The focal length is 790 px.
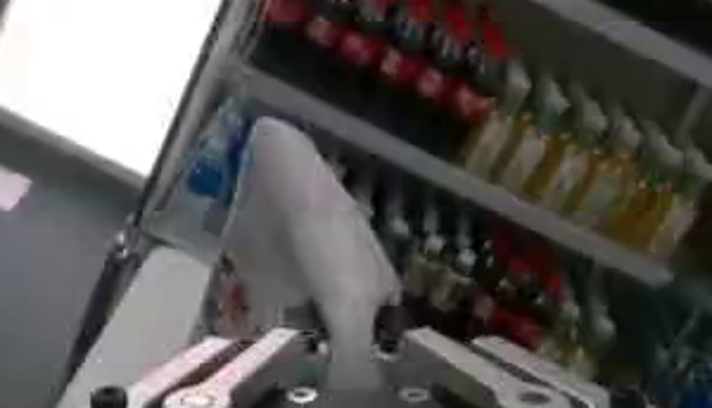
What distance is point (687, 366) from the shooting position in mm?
1435

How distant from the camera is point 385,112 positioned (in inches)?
55.35

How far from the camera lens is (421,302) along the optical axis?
1.508 meters

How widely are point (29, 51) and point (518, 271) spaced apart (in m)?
1.375

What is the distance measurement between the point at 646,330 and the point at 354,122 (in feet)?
2.202

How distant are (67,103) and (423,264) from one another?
3.710 feet

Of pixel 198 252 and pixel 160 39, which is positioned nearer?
pixel 198 252

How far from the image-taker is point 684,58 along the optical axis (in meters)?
1.334

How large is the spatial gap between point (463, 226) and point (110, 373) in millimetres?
1141

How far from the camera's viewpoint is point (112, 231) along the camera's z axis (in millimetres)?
1982

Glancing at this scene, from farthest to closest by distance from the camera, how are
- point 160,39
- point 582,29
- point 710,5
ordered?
point 160,39, point 582,29, point 710,5

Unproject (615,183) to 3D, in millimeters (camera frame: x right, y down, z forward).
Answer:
(455, -39, 1425)

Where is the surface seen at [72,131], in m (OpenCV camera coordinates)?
(-0.776, -0.197, 2.076)

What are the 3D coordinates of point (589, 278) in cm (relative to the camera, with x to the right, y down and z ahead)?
(47.3, 14.8, 166.5)

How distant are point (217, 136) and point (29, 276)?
1.997 feet

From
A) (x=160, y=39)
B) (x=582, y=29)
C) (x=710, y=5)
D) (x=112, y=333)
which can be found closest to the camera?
(x=112, y=333)

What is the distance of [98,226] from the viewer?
1984 millimetres

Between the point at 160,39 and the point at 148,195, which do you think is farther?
the point at 160,39

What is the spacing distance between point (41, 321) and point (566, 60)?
49.07 inches

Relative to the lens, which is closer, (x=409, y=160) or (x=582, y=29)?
(x=409, y=160)

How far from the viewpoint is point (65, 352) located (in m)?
1.595

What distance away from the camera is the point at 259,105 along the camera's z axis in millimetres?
1604

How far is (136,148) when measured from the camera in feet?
6.847
